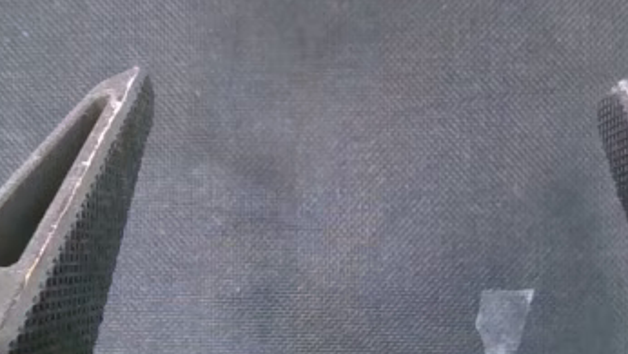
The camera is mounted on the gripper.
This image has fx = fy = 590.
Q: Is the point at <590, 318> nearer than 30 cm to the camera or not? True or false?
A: True
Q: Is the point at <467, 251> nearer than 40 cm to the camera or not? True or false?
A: True
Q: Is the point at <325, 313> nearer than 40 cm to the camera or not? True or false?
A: True
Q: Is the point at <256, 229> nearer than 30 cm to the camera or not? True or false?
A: True
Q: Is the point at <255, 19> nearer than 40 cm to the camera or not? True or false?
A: True
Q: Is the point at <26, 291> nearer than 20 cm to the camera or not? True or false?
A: True
